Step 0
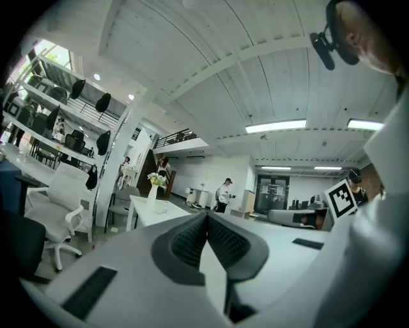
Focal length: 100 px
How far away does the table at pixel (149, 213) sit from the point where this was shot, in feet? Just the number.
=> 2.4
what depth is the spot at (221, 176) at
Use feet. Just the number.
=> 13.9
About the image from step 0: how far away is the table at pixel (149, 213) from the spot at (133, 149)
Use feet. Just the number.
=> 17.8
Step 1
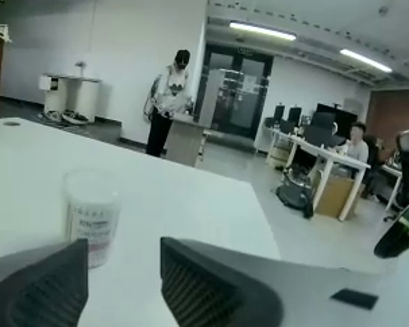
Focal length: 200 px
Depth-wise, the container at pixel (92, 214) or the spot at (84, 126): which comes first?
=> container at pixel (92, 214)
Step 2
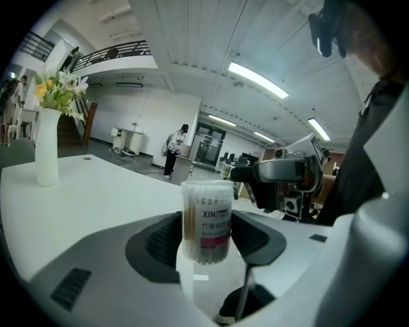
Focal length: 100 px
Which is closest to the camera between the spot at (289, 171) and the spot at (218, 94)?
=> spot at (289, 171)
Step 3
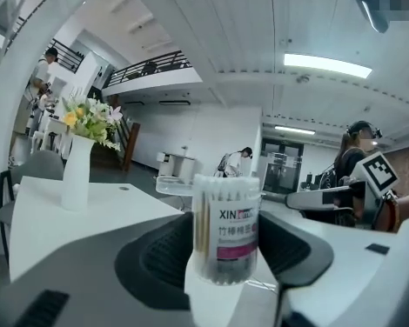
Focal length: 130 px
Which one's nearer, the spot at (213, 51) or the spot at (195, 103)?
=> spot at (213, 51)
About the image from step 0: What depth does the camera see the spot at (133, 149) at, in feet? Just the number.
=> 15.4
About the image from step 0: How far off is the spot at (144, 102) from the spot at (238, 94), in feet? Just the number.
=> 6.0
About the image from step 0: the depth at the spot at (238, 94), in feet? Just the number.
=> 5.1
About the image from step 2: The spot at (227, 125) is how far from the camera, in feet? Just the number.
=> 15.7
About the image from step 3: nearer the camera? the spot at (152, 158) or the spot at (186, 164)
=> spot at (186, 164)
